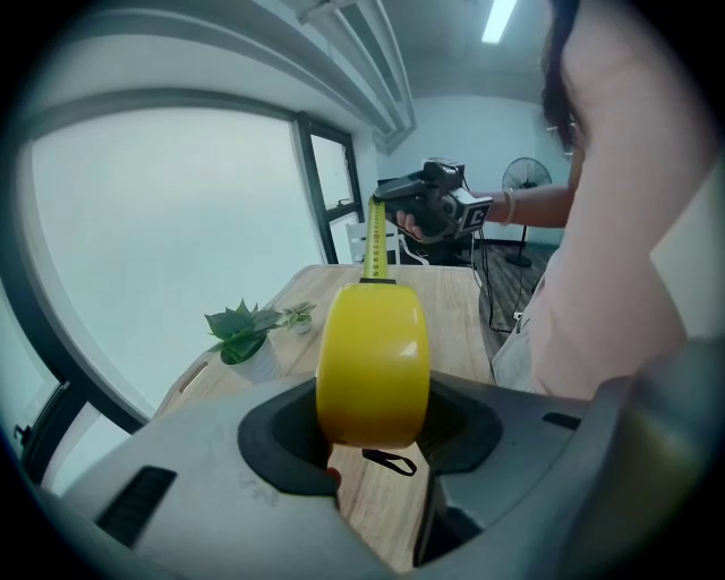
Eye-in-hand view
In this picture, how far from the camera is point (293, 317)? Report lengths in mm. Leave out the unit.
398

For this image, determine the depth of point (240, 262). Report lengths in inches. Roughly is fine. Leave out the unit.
32

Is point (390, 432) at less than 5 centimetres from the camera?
no

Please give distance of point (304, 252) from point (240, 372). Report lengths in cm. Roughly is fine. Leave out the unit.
116

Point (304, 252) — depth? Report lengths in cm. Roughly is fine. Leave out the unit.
130

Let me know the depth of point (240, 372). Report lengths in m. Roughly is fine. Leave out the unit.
0.26

